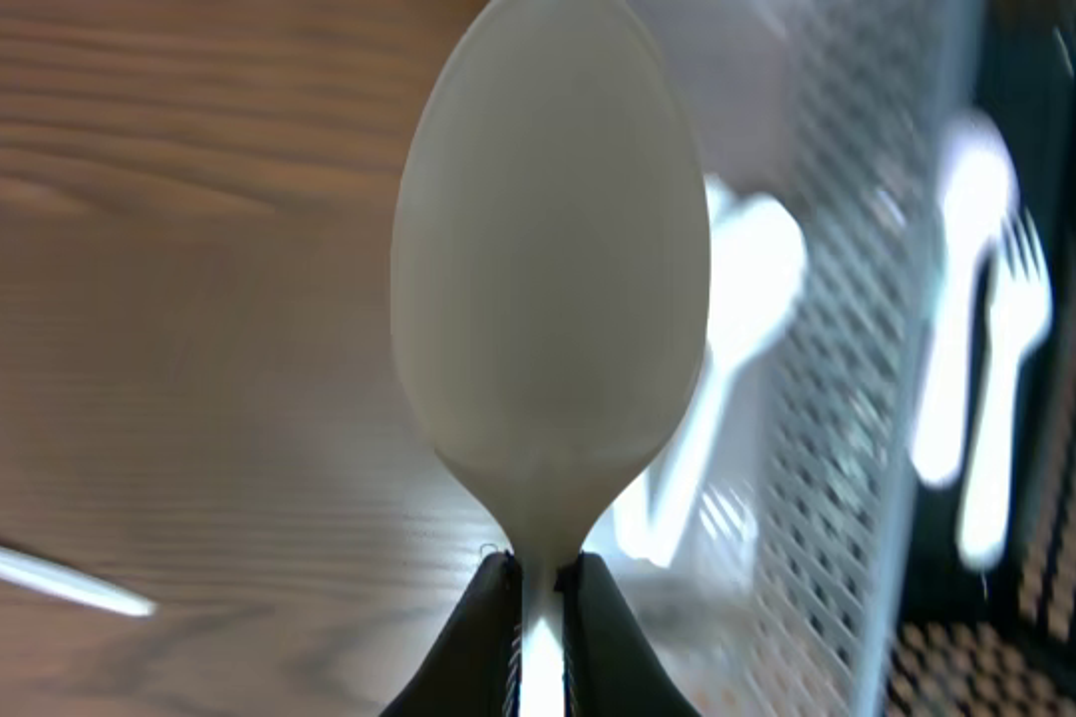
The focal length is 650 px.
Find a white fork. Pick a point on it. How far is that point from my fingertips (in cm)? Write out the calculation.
Where the fingertips would meet: at (528, 589), depth: about 9.5 cm
White fork: at (1019, 307), depth: about 28.6 cm
Forward = object depth - fingertip depth = 28.6 - 9.5 = 19.1 cm
Right of the fingertips: about 21.7 cm
Down from the fingertips: about -5.7 cm
Total distance = sqrt(forward^2 + right^2 + down^2) = sqrt(19.1^2 + 21.7^2 + (-5.7)^2) = 29.5 cm
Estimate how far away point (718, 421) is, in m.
0.299
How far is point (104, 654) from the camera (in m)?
0.303
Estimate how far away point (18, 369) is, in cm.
27.9
